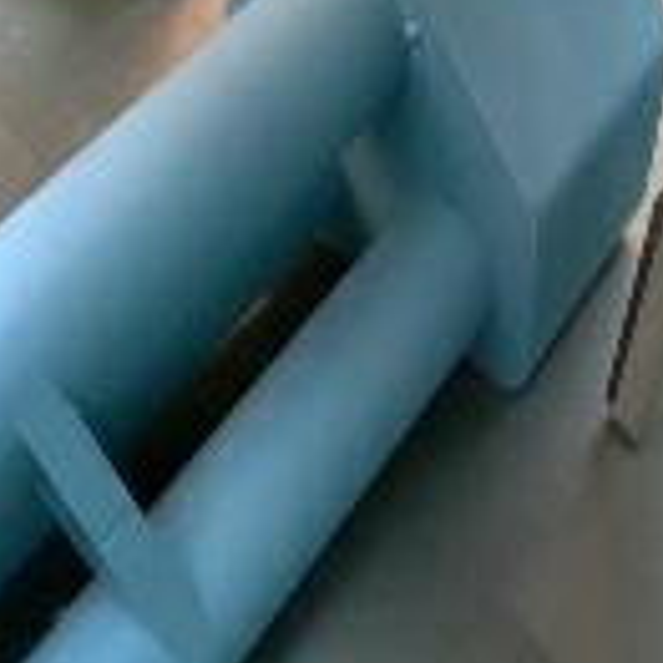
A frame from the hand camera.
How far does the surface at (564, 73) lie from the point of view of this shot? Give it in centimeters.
10.8cm

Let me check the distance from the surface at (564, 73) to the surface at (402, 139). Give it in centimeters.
2.4cm

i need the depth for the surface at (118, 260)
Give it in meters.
0.086m

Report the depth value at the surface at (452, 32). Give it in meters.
0.100m

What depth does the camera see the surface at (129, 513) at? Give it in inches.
3.5in

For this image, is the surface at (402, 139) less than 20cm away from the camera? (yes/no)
Yes

